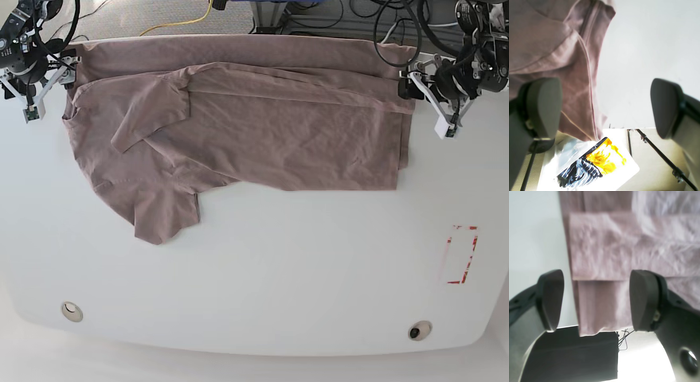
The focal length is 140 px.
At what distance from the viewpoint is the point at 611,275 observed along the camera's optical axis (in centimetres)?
16.1

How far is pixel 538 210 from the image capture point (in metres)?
0.14

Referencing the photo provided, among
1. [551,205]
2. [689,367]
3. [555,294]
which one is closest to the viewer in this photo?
[689,367]

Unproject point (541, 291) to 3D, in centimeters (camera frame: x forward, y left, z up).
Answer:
(8.1, 3.6, -0.3)

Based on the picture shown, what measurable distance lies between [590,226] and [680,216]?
0.10m

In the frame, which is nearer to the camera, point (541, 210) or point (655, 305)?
point (655, 305)

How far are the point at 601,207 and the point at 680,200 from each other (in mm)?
85

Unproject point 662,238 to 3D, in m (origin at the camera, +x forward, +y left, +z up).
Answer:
(0.160, -0.063, 0.052)

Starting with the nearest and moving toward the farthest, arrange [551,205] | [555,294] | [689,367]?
1. [689,367]
2. [555,294]
3. [551,205]

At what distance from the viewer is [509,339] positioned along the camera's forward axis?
6.4 centimetres

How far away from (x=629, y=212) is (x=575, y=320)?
0.14 m

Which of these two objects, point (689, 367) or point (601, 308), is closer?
point (689, 367)

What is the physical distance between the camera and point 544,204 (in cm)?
13.5

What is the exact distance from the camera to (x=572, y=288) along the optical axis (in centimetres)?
17.2

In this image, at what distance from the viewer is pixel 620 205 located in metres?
0.14

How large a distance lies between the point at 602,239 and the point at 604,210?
0.03 meters

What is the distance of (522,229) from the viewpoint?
5.54 inches

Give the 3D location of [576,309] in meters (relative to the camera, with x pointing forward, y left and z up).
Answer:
(0.182, 0.036, -0.030)

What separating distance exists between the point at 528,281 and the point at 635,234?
129mm

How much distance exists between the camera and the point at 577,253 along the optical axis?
151 mm

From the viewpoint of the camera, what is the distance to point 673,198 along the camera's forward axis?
152 mm

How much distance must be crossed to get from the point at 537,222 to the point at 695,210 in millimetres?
170
